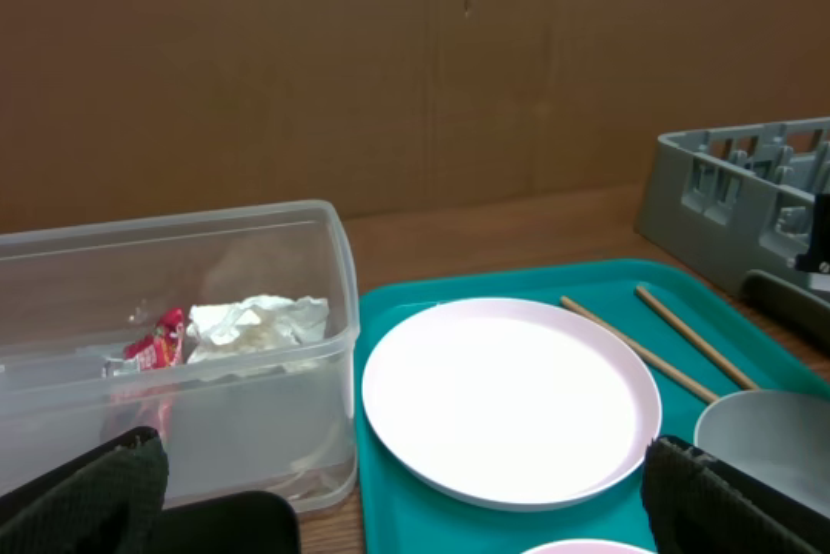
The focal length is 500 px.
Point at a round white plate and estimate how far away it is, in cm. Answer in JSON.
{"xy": [509, 393], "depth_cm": 33.9}
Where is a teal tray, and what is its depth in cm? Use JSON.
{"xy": [417, 522], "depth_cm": 26.5}
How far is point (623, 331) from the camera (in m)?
0.40
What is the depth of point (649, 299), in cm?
42.5
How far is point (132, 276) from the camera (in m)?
0.38
